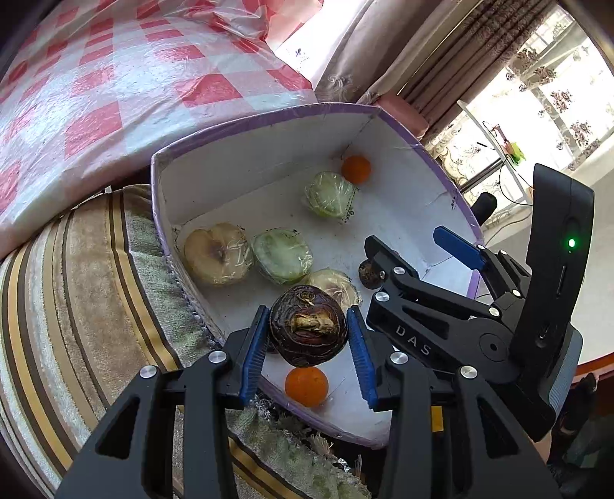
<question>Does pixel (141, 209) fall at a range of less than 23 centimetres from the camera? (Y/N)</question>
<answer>Y.</answer>
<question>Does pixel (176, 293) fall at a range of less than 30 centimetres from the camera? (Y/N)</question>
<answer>Y.</answer>
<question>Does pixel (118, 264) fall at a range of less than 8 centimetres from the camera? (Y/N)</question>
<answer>N.</answer>
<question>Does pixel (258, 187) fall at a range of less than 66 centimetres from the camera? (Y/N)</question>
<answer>Y.</answer>
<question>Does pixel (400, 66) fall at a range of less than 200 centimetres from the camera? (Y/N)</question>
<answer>Y.</answer>
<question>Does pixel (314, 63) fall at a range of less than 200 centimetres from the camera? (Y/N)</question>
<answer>Y.</answer>
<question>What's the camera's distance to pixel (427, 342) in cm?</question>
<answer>9.2 centimetres.</answer>
